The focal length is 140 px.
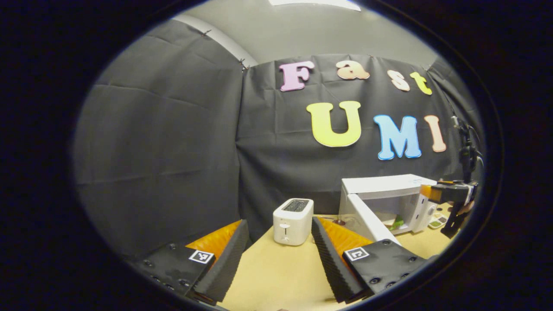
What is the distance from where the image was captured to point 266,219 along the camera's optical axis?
88.5 cm

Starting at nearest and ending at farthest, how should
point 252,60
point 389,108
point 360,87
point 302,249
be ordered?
point 302,249 → point 389,108 → point 360,87 → point 252,60

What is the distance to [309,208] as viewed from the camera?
0.516 m

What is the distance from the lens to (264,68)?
1021 mm

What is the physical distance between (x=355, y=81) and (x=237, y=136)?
98.5 centimetres

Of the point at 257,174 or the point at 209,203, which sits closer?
the point at 209,203

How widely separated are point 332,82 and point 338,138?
49.8 cm

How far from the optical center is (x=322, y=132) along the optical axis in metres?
0.793

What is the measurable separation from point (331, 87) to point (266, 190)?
934 millimetres

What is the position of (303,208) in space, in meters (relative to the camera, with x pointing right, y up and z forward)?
(0.108, -0.236, 0.514)

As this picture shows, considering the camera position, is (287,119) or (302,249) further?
(287,119)

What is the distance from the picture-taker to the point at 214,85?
2.460 ft

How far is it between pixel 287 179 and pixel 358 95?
2.635ft

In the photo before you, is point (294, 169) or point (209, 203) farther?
point (294, 169)

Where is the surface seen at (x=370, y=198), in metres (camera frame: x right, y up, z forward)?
(0.312, -0.155, 0.369)

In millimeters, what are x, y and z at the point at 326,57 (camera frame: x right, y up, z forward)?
(435, 997, 852)

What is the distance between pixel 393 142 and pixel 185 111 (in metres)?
1.225

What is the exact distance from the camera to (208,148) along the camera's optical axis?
71.4 cm

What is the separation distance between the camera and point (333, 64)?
82.1 centimetres

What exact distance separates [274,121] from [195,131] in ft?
1.673

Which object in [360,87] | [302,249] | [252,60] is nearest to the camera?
[302,249]

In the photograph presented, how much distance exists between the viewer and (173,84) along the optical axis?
0.473m

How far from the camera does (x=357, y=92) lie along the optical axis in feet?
2.406
